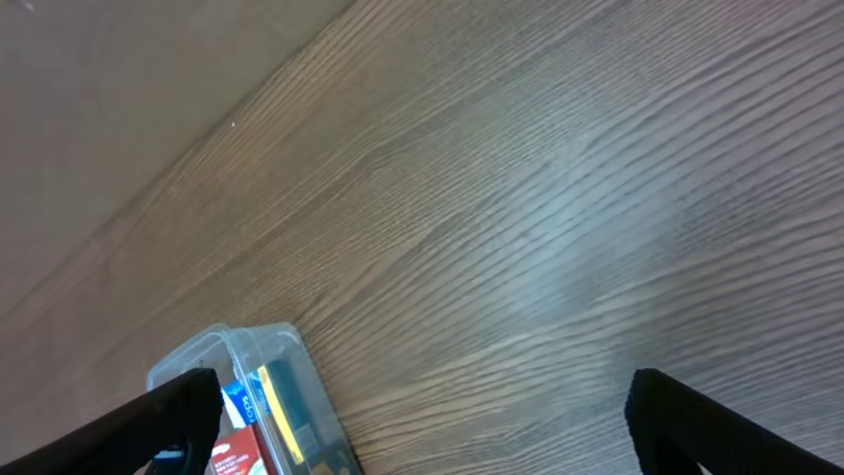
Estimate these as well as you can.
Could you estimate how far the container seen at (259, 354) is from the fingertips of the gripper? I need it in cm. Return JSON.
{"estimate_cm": 36.3}

